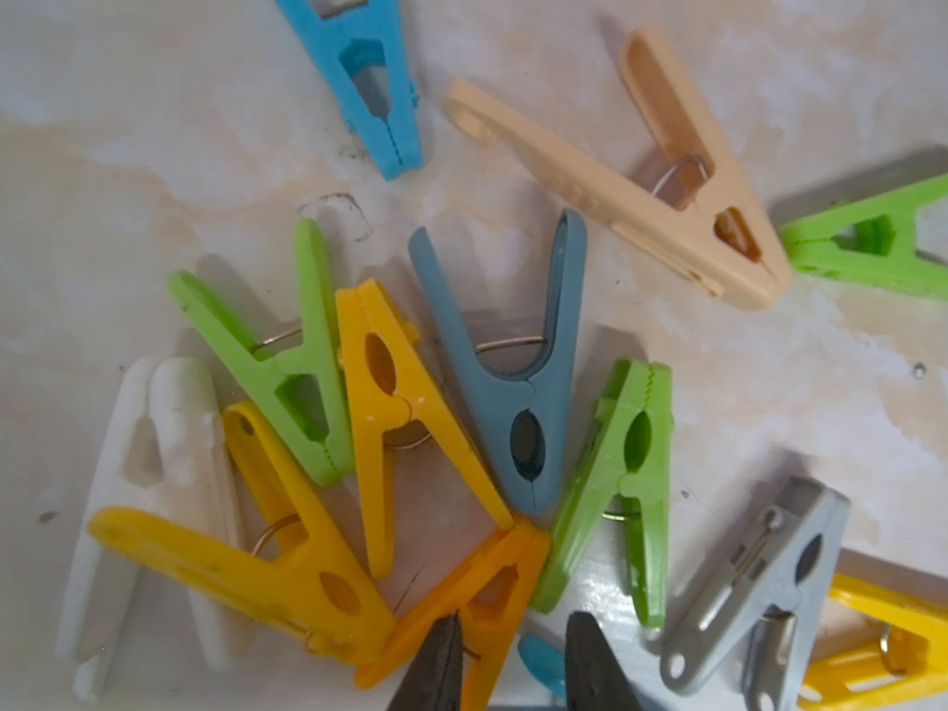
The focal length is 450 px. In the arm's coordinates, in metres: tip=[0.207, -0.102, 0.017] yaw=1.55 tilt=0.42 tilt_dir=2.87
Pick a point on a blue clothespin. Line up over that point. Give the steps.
Blue clothespin: pixel (519, 403)
Spot straight below the gripper: (506, 647)
Gap right in the picture ≈ 0.003 m
Gap up in the picture ≈ 0.049 m
Picture right, in the arm's axes = (cos(yaw), sin(yaw)) = (cos(1.55), sin(1.55)) = (0.021, 1.000)
Picture up, in the arm's axes = (-sin(yaw), cos(yaw)) = (-1.000, 0.021)
Move = gap right × picture right + gap up × picture up = 0.003 × (0.021, 1.000) + 0.049 × (-1.000, 0.021) = (-0.049, 0.004) m
Target = tip + move = (0.207, -0.102) + (-0.049, 0.004) = (0.158, -0.098) m
Length of the move = √((-0.049)² + 0.004²) = 0.049 m
Lined up before the move (within 0.02 m)? 0.049 ≥ 0.02, so no
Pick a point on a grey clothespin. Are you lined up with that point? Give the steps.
Grey clothespin: pixel (762, 595)
Spot straight below the gripper: (506, 647)
Gap right in the picture ≈ 0.057 m
Gap up in the picture ≈ 0.007 m
Picture right, in the arm's axes = (cos(yaw), sin(yaw)) = (cos(1.55), sin(1.55)) = (0.021, 1.000)
Picture up, in the arm's axes = (-sin(yaw), cos(yaw)) = (-1.000, 0.021)
Move = gap right × picture right + gap up × picture up = 0.057 × (0.021, 1.000) + 0.007 × (-1.000, 0.021) = (-0.006, 0.057) m
Target = tip + move = (0.207, -0.102) + (-0.006, 0.057) = (0.201, -0.045) m
Length of the move = √((-0.006)² + 0.057²) = 0.057 m
Lined up (within 0.02 m)? 0.057 ≥ 0.02, so no
